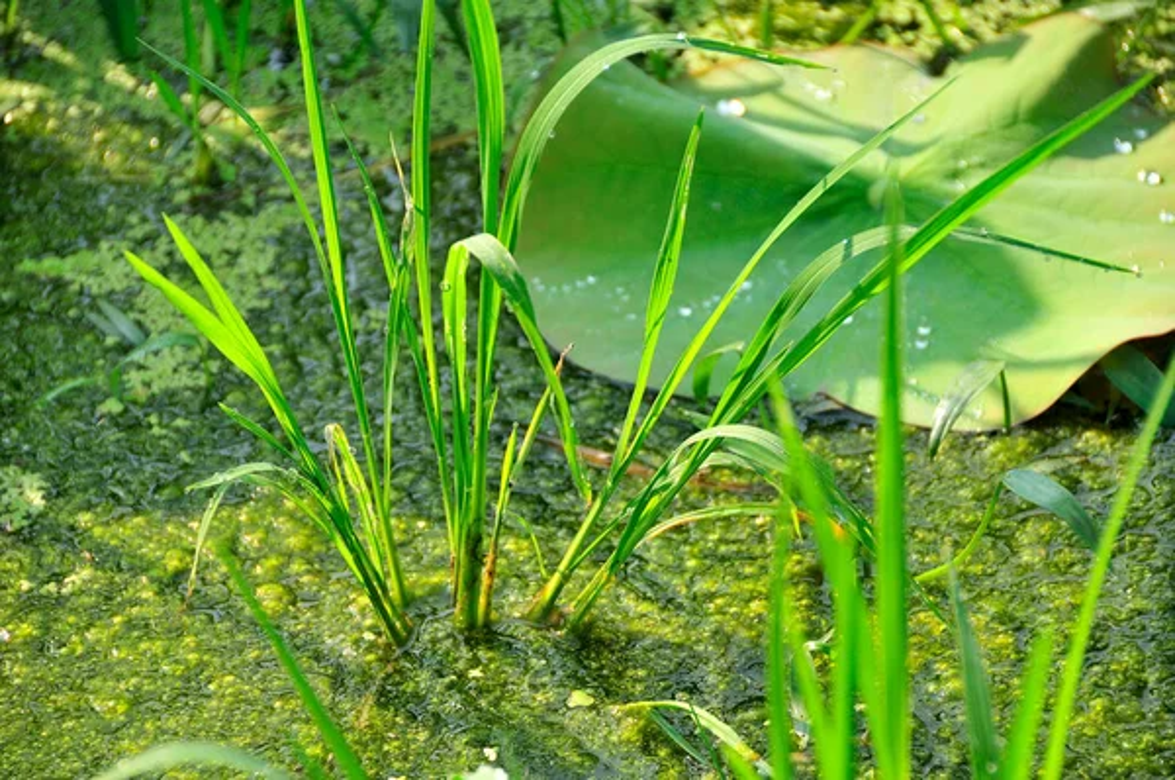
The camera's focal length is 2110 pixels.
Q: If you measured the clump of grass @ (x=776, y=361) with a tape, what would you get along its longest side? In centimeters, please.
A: Estimated 43.2 cm.
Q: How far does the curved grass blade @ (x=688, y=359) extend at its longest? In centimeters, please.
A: Roughly 38.5 cm at its longest.
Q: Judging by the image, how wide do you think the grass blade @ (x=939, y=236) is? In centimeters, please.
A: 1.1 cm, roughly.
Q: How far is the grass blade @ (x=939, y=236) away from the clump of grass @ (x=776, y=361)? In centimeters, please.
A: About 10.8 cm apart.
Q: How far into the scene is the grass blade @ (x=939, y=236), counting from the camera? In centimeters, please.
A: I'd estimate 104.7 cm.
